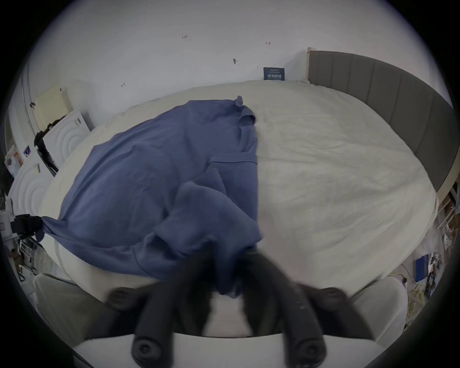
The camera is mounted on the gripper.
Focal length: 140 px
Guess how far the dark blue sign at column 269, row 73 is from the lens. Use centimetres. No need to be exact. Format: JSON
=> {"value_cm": 82}
